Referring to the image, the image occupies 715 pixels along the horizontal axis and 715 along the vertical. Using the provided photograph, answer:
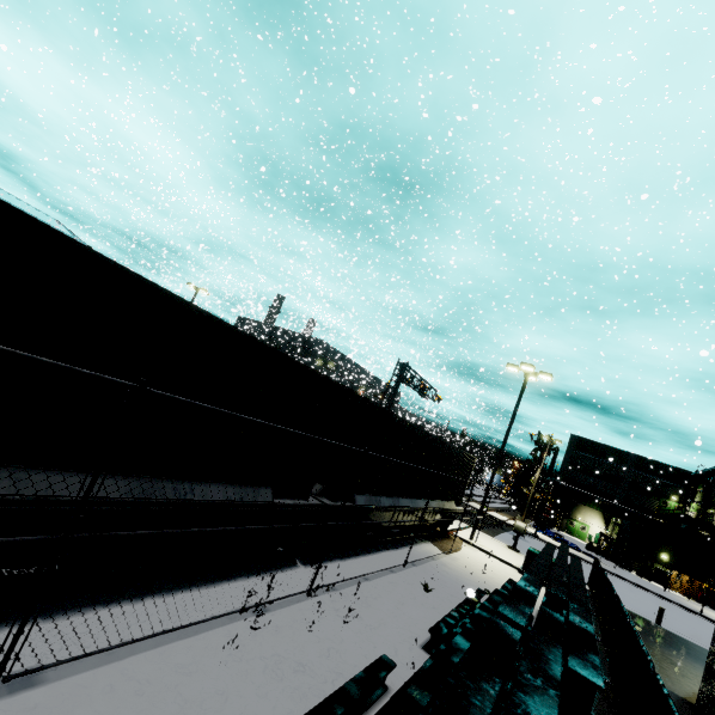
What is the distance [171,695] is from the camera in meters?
4.22

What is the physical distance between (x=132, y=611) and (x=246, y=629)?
5.81 ft

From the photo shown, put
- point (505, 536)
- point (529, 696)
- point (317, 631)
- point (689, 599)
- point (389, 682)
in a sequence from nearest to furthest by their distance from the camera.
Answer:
point (529, 696) < point (389, 682) < point (317, 631) < point (505, 536) < point (689, 599)

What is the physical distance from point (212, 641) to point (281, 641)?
1152mm

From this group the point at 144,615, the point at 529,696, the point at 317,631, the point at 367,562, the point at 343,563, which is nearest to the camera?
the point at 529,696

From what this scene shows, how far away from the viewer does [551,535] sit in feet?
131

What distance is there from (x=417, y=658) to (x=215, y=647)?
3.97 metres

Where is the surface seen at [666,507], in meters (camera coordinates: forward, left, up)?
(54.62, -43.90, -21.64)

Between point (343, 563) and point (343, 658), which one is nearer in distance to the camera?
point (343, 658)

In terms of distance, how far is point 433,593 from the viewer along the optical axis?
422 inches

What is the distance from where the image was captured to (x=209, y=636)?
212 inches

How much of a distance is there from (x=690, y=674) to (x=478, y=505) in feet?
125

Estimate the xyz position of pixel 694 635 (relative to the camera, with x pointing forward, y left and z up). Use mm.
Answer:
(21132, -18593, -15486)

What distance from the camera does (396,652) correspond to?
700cm

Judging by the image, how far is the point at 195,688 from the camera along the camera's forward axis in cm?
444

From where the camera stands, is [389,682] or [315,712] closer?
[315,712]

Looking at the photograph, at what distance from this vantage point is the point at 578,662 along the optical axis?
3.26 metres

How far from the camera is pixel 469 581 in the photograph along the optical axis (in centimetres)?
1328

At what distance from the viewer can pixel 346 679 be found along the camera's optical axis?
5685mm

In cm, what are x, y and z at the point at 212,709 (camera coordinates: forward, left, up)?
(426, 166, -403)

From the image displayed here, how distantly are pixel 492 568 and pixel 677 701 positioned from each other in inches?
455

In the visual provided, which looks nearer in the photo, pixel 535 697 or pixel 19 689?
pixel 535 697

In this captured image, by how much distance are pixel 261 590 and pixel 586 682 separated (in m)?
5.61
